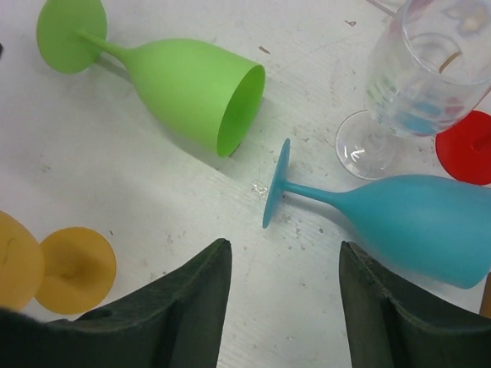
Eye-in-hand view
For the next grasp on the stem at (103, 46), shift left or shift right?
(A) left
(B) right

A

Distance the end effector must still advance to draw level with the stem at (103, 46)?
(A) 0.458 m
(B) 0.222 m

B

